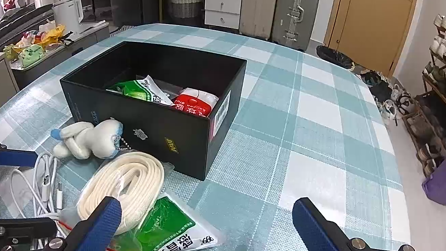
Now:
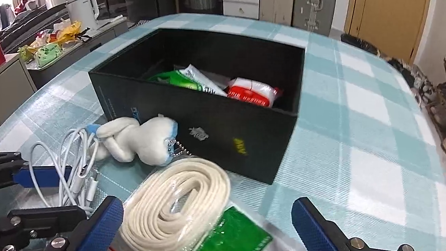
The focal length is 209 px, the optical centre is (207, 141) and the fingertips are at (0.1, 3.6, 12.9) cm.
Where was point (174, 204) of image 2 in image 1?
[120, 188]
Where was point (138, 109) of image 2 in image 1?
[97, 113]
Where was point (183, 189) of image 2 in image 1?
[127, 177]
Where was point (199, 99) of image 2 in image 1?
[142, 106]
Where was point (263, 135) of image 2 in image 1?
[189, 136]
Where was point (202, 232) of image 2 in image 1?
[139, 215]
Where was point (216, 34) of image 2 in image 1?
[174, 48]
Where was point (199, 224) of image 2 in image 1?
[137, 206]
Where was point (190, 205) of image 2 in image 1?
[132, 189]
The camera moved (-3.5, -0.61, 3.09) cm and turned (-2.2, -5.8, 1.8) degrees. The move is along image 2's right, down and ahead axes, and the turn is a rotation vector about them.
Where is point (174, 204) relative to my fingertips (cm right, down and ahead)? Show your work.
Same point in image 1: (120, 188)
Lens distortion: too large to triangulate
Depth by eye: about 13.7 cm
Right of the camera: about -2.2 cm
Down from the camera: about 4.3 cm
From the fingertips = (right, down, depth) - fingertips = (-2.2, 4.3, 13.7) - (0.1, 3.6, 12.9) = (-2.3, 0.7, 0.8) cm
Is that point where the fingertips would close? maybe
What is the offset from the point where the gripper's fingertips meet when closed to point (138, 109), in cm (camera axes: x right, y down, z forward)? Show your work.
Same point in image 1: (97, 113)
Lens distortion: too large to triangulate
Depth by eye: about 16.7 cm
Right of the camera: about -5.8 cm
Down from the camera: about -2.7 cm
From the fingertips = (right, down, depth) - fingertips = (-5.8, -2.7, 16.7) - (0.1, 3.6, 12.9) = (-5.9, -6.3, 3.8) cm
Is that point where the fingertips would close? no
